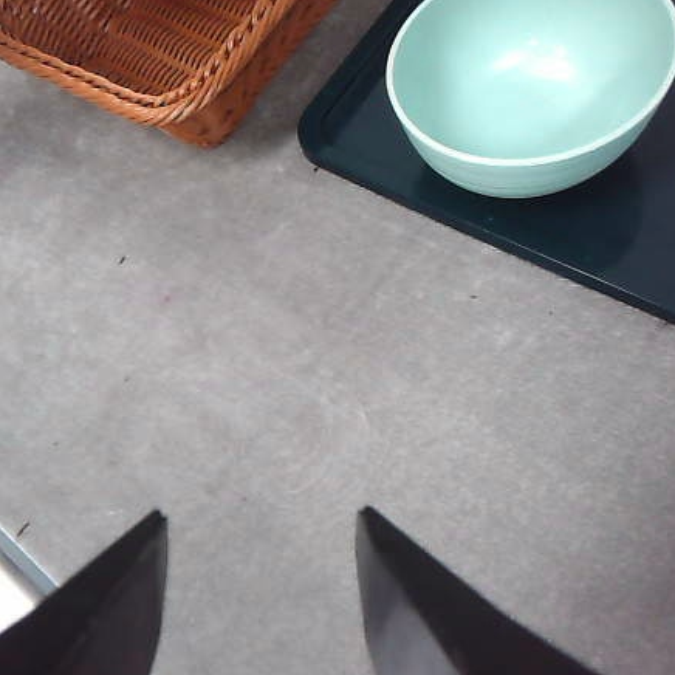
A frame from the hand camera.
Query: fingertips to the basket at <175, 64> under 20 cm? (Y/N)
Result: N.
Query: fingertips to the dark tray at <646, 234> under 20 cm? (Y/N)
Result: N.
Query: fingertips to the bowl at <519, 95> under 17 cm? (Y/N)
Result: N.
